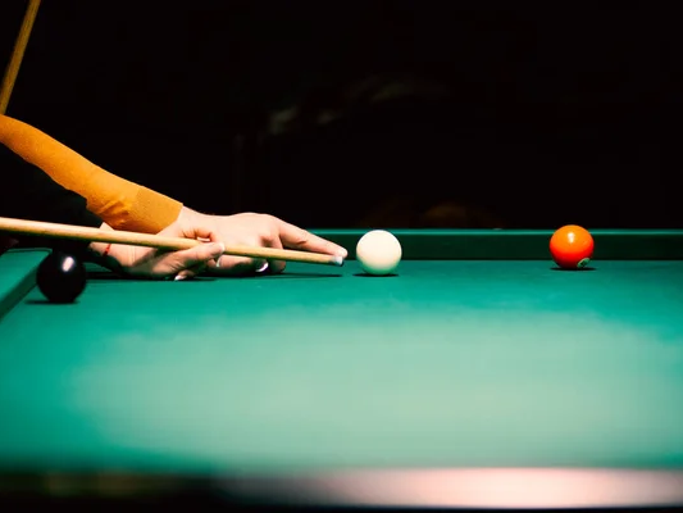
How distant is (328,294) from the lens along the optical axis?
9.41 ft

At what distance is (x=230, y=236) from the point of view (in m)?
3.34

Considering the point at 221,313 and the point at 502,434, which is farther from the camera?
the point at 221,313

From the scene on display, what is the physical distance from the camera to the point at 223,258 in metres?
3.36

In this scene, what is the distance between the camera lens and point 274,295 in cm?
283

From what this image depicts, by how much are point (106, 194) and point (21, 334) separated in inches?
53.2

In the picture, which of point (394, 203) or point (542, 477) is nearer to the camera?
point (542, 477)

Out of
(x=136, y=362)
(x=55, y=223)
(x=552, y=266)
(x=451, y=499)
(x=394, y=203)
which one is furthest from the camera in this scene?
(x=394, y=203)

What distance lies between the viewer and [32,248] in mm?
3465

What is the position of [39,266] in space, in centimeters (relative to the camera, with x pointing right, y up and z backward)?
(-79, -3, -269)

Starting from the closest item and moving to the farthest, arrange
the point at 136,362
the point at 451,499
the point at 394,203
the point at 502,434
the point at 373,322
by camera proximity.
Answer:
the point at 451,499 → the point at 502,434 → the point at 136,362 → the point at 373,322 → the point at 394,203

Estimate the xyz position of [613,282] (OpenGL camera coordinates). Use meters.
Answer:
(0.84, -0.08, -3.18)

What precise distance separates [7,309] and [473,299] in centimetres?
118

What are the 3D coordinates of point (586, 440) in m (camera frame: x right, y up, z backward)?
(0.28, -0.21, -1.19)

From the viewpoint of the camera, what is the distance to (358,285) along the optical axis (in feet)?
10.2

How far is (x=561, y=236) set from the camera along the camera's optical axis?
3630mm

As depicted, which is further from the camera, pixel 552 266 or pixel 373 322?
pixel 552 266

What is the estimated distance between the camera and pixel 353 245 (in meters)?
4.08

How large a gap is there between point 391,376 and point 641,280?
187 centimetres

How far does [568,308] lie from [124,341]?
3.74 ft

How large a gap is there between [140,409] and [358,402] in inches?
11.5

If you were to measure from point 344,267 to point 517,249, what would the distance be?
738 mm

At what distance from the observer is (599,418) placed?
1.31 meters
